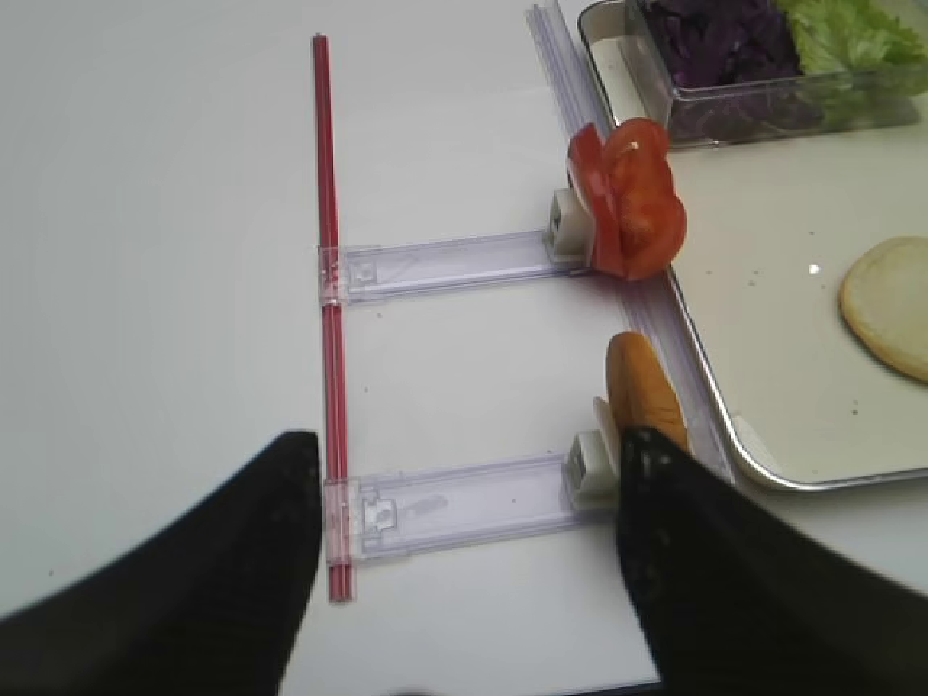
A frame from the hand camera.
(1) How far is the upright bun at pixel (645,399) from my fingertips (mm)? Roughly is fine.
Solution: 153 millimeters
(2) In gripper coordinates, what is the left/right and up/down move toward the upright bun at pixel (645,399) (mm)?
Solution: 66 millimeters right; 53 millimeters down
